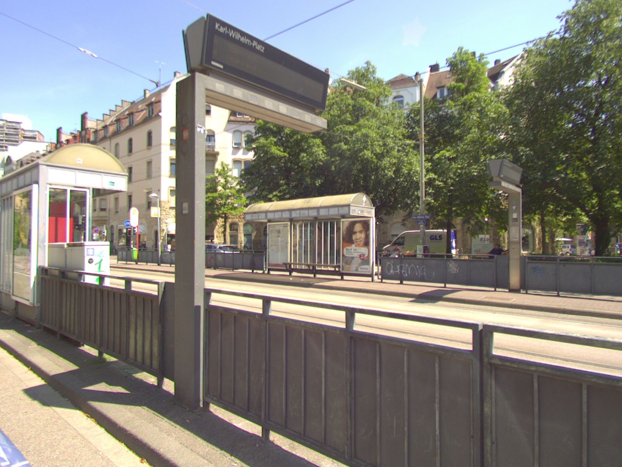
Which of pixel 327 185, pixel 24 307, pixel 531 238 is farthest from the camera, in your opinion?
pixel 531 238

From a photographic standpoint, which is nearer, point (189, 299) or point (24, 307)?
point (24, 307)

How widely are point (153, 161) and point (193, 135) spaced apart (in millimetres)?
45306

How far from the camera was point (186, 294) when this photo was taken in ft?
37.3

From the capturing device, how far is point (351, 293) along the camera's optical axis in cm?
1157

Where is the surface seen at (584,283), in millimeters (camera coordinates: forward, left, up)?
(9595, -6491, -1151)

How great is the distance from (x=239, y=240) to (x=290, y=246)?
99.7 feet

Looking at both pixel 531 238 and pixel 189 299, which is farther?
pixel 531 238

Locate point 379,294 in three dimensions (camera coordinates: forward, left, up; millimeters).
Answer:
(11026, -1891, -1635)

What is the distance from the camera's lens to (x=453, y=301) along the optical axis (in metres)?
9.73

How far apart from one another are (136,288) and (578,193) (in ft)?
58.2

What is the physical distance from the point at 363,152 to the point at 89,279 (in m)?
20.5

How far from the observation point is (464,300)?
31.2 ft

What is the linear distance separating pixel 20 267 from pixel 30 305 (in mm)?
867

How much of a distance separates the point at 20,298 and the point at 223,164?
3620 centimetres

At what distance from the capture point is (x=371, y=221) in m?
13.4

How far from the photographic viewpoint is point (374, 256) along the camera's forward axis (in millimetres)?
13401

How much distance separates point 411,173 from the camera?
23722 millimetres

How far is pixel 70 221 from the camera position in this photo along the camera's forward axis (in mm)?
6734

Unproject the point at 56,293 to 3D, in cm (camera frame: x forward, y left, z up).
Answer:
(557, 360, -83)

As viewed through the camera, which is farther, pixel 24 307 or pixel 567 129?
pixel 567 129

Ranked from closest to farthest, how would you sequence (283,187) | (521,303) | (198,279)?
1. (521,303)
2. (198,279)
3. (283,187)

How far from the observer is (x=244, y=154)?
1806 inches
